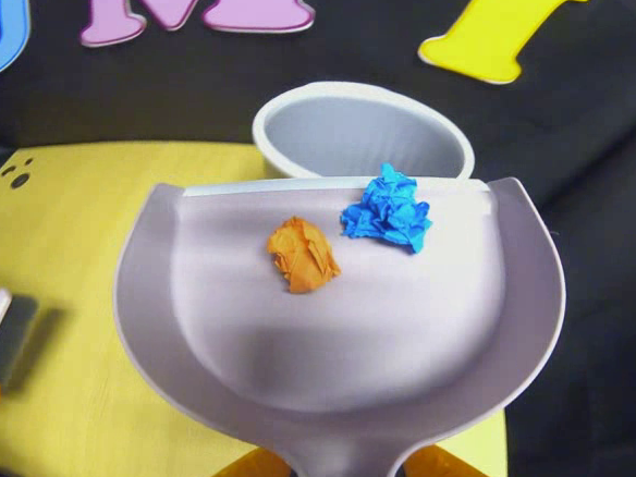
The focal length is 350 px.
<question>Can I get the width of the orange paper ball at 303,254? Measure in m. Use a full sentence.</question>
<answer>Width-wise, the orange paper ball at 303,254 comes in at 0.030 meters.</answer>
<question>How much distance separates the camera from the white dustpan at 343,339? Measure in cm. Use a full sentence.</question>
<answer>The white dustpan at 343,339 appears at a camera distance of 16.7 centimeters.</answer>
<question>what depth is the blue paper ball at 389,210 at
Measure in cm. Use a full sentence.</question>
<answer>Looking through the camera, the blue paper ball at 389,210 is about 17.6 centimeters away.</answer>
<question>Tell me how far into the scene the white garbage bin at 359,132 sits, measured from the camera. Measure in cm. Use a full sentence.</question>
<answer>The white garbage bin at 359,132 is at a depth of 42.4 centimeters.</answer>
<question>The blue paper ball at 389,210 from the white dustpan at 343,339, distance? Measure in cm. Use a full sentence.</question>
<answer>Between the blue paper ball at 389,210 and the white dustpan at 343,339, the distance is 7.8 centimeters.</answer>
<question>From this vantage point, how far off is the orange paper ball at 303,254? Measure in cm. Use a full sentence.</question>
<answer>The camera is separated from the orange paper ball at 303,254 by 17.7 centimeters.</answer>
